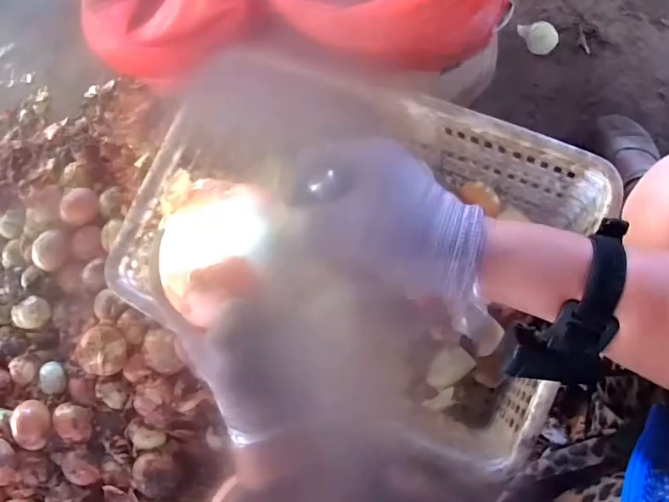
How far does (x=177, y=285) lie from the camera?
0.304 meters

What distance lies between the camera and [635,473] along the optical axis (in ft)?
0.774

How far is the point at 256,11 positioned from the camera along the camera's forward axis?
1.859ft

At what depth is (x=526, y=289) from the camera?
0.889 ft

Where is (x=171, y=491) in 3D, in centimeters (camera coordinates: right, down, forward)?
(-29.0, 44.2, 84.7)

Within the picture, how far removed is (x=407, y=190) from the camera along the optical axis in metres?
0.279

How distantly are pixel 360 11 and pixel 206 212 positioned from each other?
0.344 metres

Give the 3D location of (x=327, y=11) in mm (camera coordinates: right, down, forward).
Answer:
(-7, -264, 537)

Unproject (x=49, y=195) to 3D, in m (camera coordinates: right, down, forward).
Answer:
(-0.576, -0.105, 0.941)

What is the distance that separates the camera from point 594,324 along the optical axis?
264 millimetres

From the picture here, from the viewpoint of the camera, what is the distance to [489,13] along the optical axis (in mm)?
589

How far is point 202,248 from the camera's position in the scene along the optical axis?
300 mm

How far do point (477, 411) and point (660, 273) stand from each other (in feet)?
1.718

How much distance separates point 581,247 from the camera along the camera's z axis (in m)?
0.271
